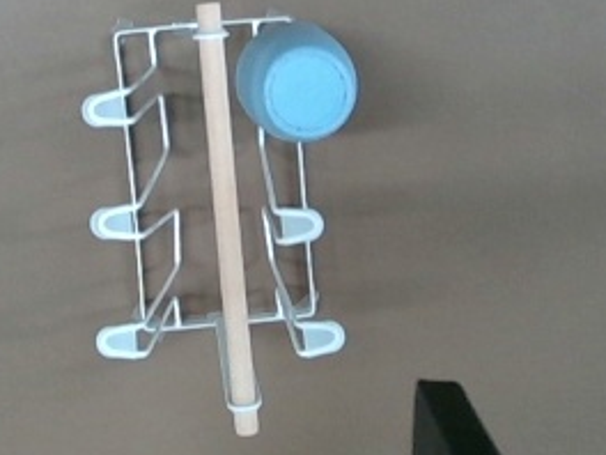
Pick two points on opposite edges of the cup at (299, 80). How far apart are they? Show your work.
Real size ≈ 6.7 cm
Endpoints: (257, 123), (338, 42)
Size in the image = √((338 − 257)² + (123 − 42)²) = 115 px
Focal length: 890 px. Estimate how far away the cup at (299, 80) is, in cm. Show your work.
Depth = focal length × real size / size in the image = 890 × 6.7 / 115 = 51.9 cm
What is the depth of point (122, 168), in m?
0.678
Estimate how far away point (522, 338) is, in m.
0.696
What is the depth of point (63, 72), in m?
0.671
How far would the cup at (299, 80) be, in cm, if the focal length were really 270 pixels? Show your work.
Depth = focal length × real size / size in the image = 270 × 6.7 / 115 = 15.7 cm
